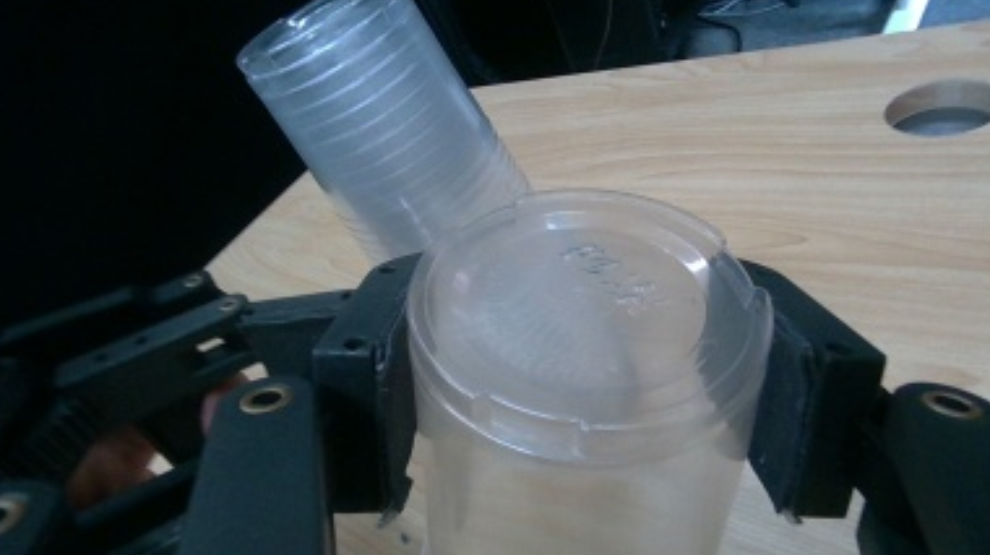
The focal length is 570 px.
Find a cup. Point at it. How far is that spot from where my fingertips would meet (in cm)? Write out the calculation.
Where the fingertips would meet: pixel (557, 305), depth: about 11.2 cm
Cup: pixel (592, 316), depth: about 8.5 cm
Forward = object depth - fingertip depth = 8.5 - 11.2 = -2.7 cm
Right of the fingertips: about 0.3 cm
Down from the fingertips: about 0.0 cm
Straight-line distance = sqrt(forward^2 + right^2 + down^2) = sqrt((-2.7)^2 + 0.3^2 + 0.0^2) = 2.7 cm
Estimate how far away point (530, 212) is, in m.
0.11
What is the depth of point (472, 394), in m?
0.07
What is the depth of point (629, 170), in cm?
36.6
